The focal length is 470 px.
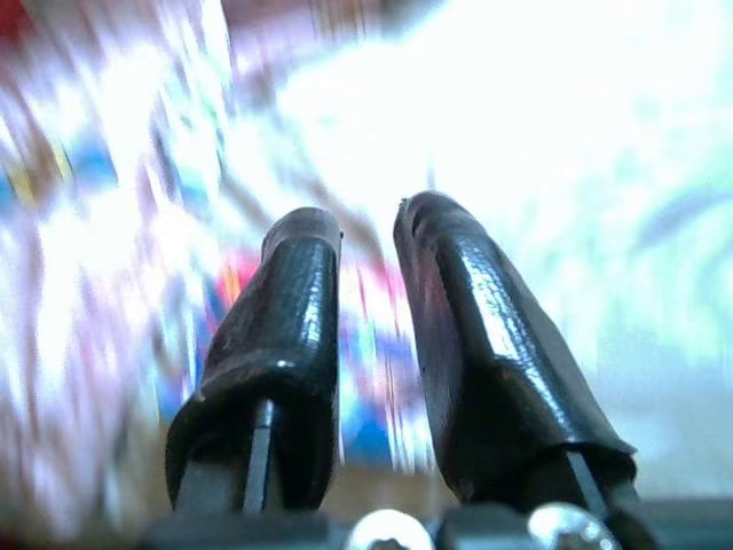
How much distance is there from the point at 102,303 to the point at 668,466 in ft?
1.486

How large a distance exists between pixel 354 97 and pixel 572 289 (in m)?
0.321

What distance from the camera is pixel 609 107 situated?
0.479m

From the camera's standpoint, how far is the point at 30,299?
397 millimetres

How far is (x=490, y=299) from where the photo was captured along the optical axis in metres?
0.062

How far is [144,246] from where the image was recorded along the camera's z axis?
0.420 meters

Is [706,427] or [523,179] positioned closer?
[706,427]

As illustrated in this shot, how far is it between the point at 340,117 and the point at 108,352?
331mm

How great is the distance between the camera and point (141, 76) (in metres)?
0.523

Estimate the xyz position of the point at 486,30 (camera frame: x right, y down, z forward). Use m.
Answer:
(0.149, -0.305, 0.574)

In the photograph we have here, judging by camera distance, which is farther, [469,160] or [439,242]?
[469,160]

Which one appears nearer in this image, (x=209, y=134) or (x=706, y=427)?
(x=706, y=427)

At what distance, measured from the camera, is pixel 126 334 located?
1.248 feet

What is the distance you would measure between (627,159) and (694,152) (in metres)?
0.062

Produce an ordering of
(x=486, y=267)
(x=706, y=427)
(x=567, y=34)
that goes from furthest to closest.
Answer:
(x=567, y=34) → (x=706, y=427) → (x=486, y=267)

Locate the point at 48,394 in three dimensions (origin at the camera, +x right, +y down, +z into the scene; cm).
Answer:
(-25.5, 9.7, 36.3)

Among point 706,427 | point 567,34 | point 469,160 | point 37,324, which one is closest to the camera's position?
point 706,427

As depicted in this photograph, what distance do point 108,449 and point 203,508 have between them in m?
0.365

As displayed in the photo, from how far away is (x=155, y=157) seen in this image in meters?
0.471

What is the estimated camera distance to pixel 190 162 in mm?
474

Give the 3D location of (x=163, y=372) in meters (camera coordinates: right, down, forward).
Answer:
(-0.168, 0.082, 0.373)

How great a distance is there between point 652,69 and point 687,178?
0.526 ft

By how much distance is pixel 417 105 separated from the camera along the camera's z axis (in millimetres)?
510
